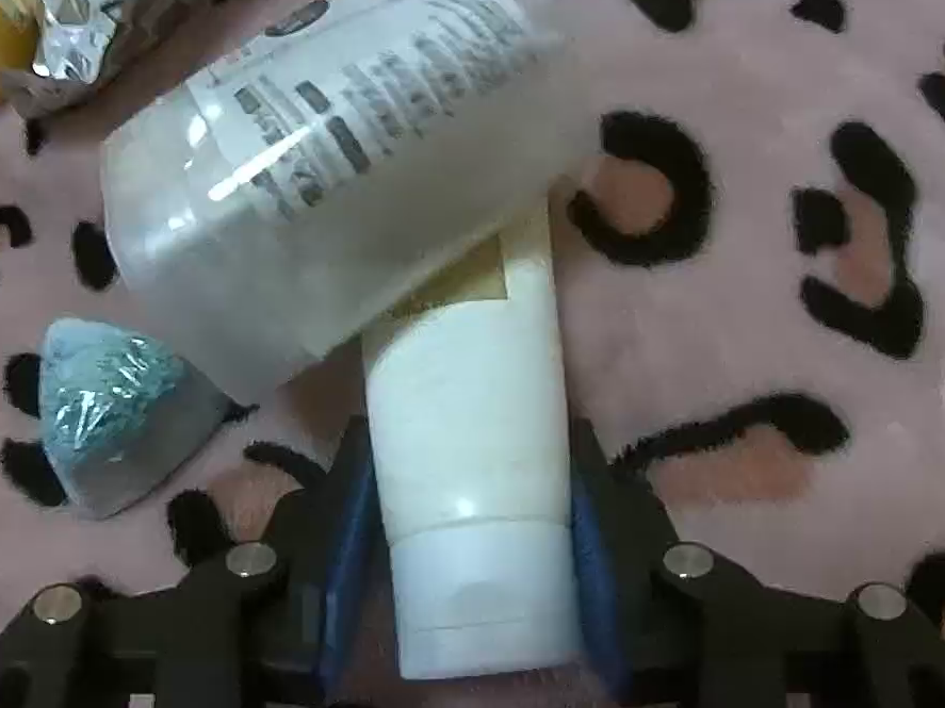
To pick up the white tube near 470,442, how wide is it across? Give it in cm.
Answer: About 3.1 cm.
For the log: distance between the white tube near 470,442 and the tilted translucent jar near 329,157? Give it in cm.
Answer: About 4.6 cm.
